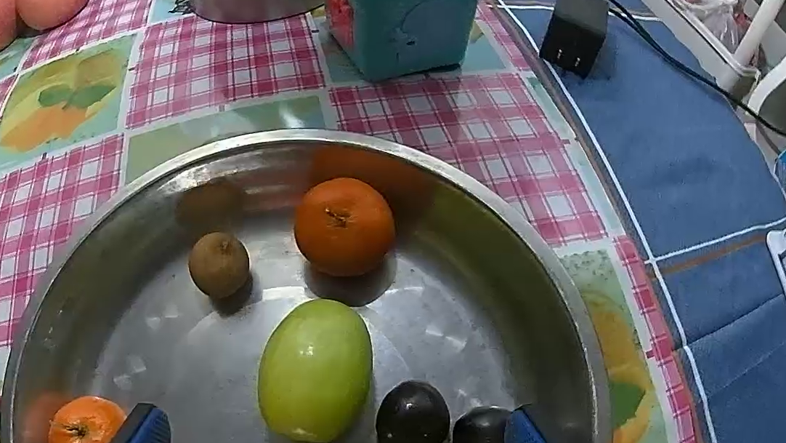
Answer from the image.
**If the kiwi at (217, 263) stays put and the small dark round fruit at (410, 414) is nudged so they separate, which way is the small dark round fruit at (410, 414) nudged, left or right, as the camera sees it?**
right

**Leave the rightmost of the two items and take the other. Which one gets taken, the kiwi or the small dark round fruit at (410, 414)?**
the kiwi

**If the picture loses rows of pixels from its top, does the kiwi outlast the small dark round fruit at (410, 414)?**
no

